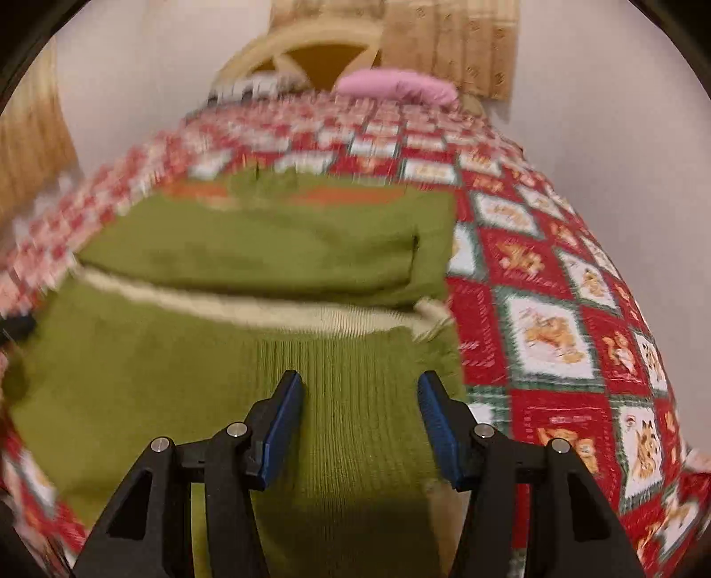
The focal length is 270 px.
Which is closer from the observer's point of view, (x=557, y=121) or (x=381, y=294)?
(x=381, y=294)

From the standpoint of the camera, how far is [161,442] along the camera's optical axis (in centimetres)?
6.0

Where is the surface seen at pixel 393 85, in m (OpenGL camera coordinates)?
(0.151, 0.931, -0.862)

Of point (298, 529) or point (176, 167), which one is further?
point (176, 167)

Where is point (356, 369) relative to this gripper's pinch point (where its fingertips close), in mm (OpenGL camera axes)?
(-2, 6, -5)

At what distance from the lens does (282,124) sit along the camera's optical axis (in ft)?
1.895

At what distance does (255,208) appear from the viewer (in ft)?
0.818

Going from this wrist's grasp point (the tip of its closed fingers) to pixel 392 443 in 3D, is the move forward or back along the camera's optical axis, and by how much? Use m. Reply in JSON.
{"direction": "back", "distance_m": 0.021}

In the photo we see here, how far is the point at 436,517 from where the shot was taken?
0.287 ft

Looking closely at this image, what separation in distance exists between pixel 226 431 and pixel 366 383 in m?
0.073

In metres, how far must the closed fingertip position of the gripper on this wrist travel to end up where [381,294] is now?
0.060

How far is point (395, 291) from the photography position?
16.5 centimetres

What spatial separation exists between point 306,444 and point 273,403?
1.24 inches

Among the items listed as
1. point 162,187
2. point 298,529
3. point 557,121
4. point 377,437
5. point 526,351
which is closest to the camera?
point 298,529

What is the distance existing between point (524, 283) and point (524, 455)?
180 millimetres

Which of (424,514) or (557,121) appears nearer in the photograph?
(424,514)

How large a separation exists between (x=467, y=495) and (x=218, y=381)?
13.1 centimetres

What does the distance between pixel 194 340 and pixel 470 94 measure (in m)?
1.745

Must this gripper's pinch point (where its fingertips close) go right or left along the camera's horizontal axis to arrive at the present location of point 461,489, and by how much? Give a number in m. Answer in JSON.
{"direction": "right", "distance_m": 0.028}

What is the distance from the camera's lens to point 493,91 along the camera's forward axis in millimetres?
1061

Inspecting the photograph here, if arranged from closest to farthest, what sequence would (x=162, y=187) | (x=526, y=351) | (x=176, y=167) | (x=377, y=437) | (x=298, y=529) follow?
1. (x=298, y=529)
2. (x=377, y=437)
3. (x=526, y=351)
4. (x=162, y=187)
5. (x=176, y=167)

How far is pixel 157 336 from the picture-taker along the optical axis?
0.455 ft

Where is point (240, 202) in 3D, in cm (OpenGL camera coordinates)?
(-13.3, 12.0, -27.6)

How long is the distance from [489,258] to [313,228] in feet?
0.509

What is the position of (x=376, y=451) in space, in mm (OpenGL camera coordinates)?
(8, -61, -107)

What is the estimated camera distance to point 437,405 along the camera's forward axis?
0.295 feet

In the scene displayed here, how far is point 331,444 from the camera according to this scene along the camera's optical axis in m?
0.109
